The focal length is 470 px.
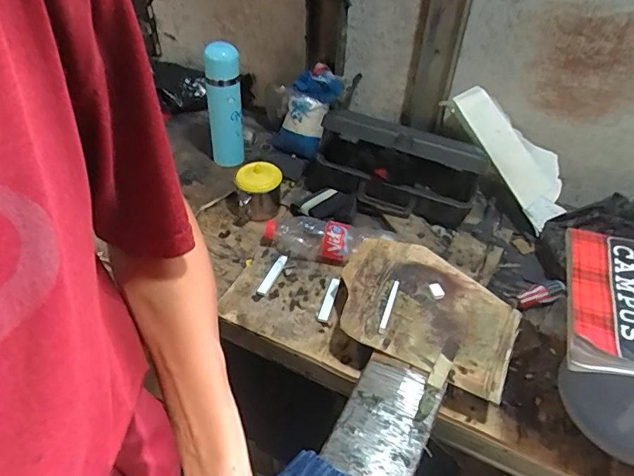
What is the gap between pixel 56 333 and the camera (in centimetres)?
24.2

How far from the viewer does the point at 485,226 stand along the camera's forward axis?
76.5 cm

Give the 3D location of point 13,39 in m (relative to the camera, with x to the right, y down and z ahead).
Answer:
(-0.131, -0.086, 0.201)

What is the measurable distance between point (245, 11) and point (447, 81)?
0.474m

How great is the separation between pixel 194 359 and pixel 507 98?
2.571 ft

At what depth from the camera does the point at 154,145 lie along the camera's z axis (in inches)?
12.28

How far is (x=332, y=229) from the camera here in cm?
73.5

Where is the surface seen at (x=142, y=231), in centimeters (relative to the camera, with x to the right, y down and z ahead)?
(-13.7, -0.5, 36.8)

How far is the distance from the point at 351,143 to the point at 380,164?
60 millimetres

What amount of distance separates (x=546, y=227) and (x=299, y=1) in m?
0.641

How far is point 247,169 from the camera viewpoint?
0.794 meters

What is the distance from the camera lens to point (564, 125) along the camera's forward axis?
895 mm

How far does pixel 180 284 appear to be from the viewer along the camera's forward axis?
0.386 metres

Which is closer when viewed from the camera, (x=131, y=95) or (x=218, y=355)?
(x=131, y=95)

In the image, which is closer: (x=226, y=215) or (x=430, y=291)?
(x=430, y=291)

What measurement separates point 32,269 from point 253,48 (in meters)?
0.953

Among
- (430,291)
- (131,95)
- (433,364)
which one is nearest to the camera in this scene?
(131,95)

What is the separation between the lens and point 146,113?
299mm

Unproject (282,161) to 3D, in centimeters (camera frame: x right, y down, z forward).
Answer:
(-7.1, -15.9, 96.9)

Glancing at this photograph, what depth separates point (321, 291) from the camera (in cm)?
72.2

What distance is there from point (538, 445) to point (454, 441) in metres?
0.109

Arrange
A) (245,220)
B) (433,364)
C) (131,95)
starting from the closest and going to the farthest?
(131,95) → (433,364) → (245,220)
